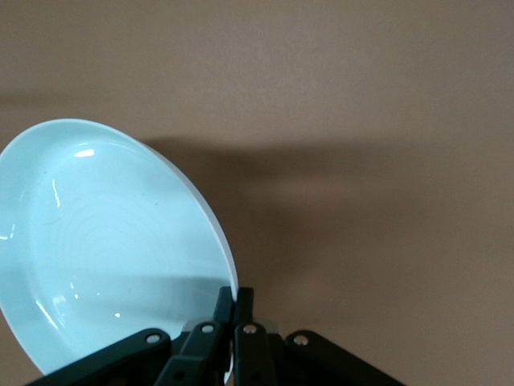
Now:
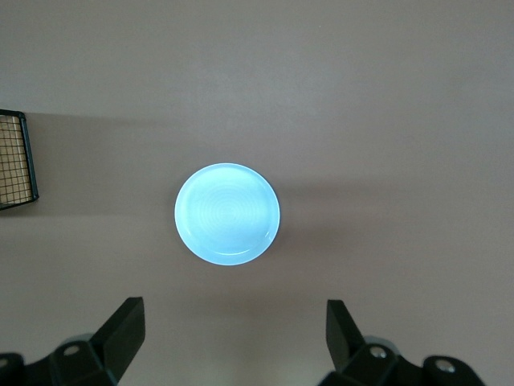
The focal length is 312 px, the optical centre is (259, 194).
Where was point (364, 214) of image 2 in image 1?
[462, 270]
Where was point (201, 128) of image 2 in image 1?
[127, 105]
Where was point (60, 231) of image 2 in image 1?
out of view
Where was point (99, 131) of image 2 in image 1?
out of view
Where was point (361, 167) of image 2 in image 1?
[462, 178]
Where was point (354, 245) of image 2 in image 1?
[439, 327]
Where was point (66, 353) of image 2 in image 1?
on the gripper
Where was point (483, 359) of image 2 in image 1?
out of view
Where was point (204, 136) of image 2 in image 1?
[133, 122]
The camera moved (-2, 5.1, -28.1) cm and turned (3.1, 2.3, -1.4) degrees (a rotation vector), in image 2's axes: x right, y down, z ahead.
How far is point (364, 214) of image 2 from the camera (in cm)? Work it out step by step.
In image 1: (462, 270)
Lens distortion: small
With the camera's turn undone = (462, 270) rotated by (-3.1, -2.3, 1.4) degrees = (445, 291)
Parallax in x = 445 − 364 = 81 px
Pixels from centre = 445 − 259 = 186 px
Depth = (focal length × move right − pixels from centre × move ahead) ÷ parallax = (312 × (-2) − 186 × (-28.1)) ÷ 81 = (-624 − (-5226.6)) ÷ 81 = 4602.6 ÷ 81 = 56.8 cm
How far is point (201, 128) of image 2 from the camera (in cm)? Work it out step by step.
In image 1: (127, 105)
Lens distortion: small
With the camera's turn undone = (127, 105) rotated by (-3.1, -2.3, 1.4) degrees = (116, 118)
Parallax in x = 116 − 201 = -85 px
Pixels from centre = 116 − 259 = -143 px
Depth = (focal length × move right − pixels from centre × move ahead) ÷ parallax = (312 × (-2) − (-143) × (-28.1)) ÷ (-85) = (-624 − 4018.3) ÷ (-85) = -4642.3 ÷ (-85) = 54.6 cm
